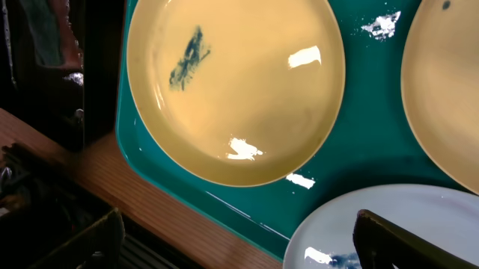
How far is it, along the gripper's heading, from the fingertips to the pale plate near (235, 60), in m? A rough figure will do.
Roughly 0.14 meters.
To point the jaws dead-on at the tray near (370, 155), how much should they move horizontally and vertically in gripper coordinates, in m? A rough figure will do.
Right: 0.10 meters, down: 0.02 meters.
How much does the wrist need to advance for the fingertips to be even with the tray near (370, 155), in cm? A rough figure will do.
Roughly 9 centimeters.
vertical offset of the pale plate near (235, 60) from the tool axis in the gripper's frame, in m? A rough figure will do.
Up: 0.04 meters.
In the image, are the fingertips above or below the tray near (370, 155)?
Below.
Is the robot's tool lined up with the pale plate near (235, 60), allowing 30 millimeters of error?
Nope.
